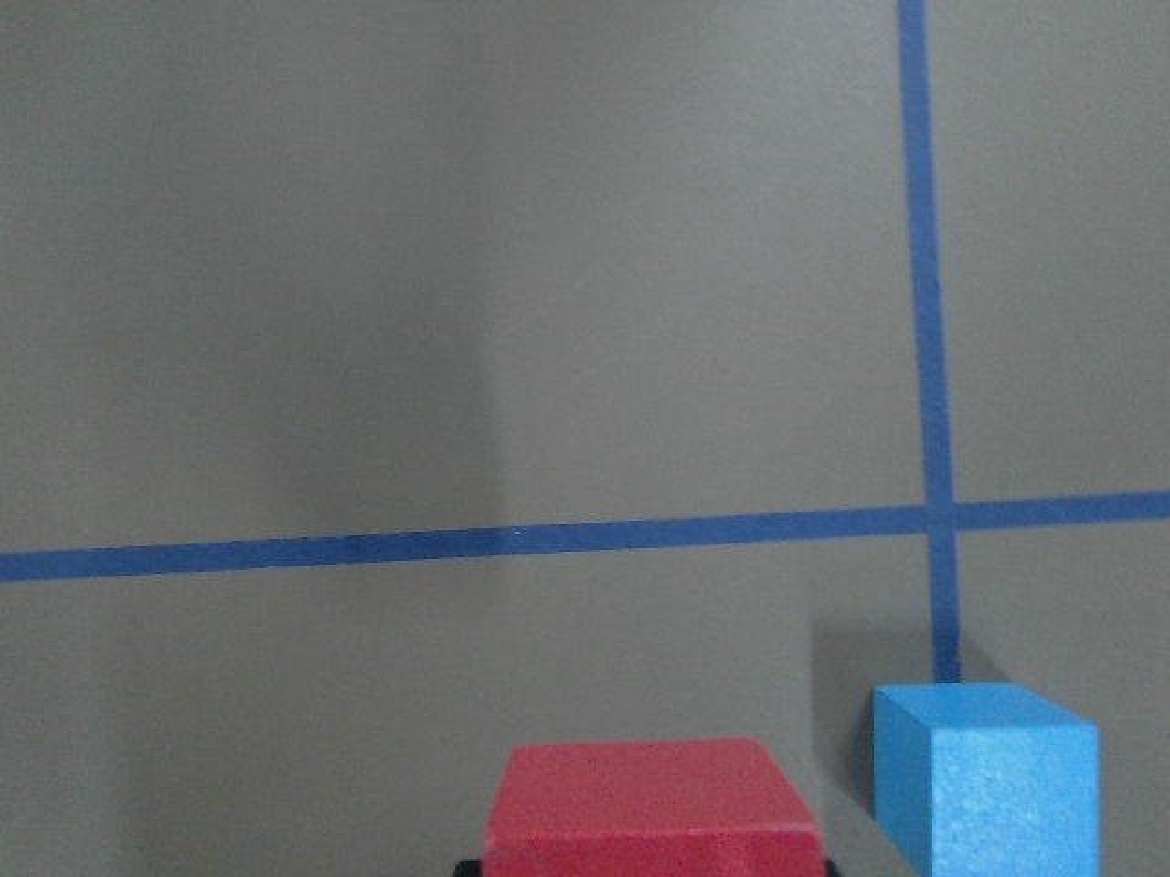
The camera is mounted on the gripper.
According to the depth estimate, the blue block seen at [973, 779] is 10 in from the camera.
